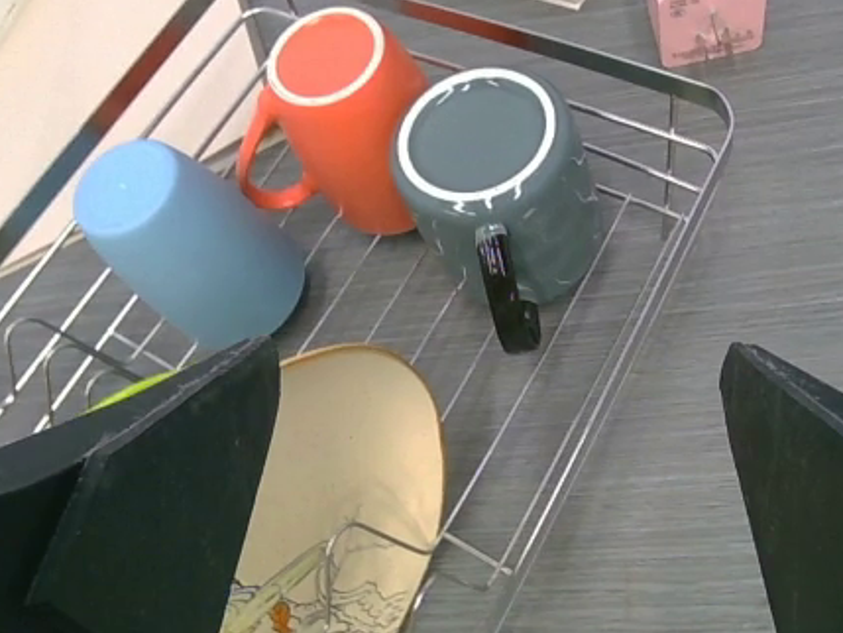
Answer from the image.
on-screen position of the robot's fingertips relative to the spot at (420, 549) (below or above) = above
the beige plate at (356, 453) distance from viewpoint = 11.6 in
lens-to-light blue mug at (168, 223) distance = 13.1 in
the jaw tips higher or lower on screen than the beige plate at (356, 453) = higher
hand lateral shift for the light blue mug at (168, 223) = 5.8 in left
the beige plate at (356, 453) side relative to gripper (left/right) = left
